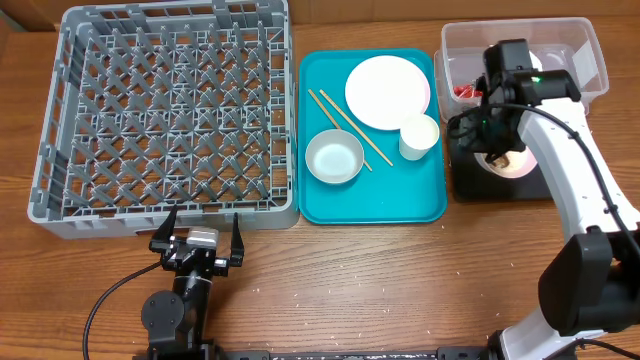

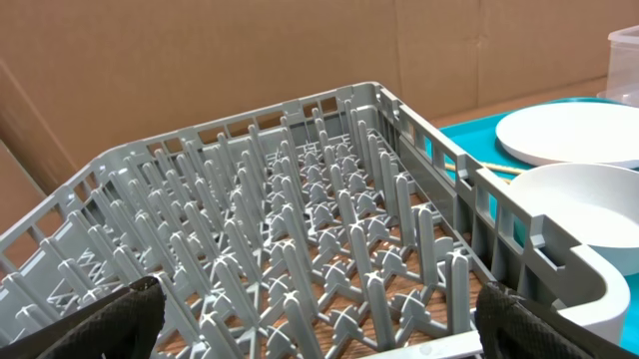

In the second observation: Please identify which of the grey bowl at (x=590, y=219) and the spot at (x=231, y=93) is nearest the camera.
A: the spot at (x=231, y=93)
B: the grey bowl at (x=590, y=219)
B
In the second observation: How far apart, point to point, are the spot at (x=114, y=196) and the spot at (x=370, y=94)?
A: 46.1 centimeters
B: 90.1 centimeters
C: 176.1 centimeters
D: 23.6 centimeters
A
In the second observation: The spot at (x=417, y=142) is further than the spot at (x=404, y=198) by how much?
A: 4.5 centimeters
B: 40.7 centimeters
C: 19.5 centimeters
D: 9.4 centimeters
D
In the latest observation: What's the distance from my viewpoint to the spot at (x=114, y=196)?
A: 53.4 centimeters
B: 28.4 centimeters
A
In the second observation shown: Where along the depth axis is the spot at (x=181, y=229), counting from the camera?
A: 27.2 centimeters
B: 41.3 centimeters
B
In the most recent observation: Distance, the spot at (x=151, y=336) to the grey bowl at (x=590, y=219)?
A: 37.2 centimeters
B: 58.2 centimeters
A
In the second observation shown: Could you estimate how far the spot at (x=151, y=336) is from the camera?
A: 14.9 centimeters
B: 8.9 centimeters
B
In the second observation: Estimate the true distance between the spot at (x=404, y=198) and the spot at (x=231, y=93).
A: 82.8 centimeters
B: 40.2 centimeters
B
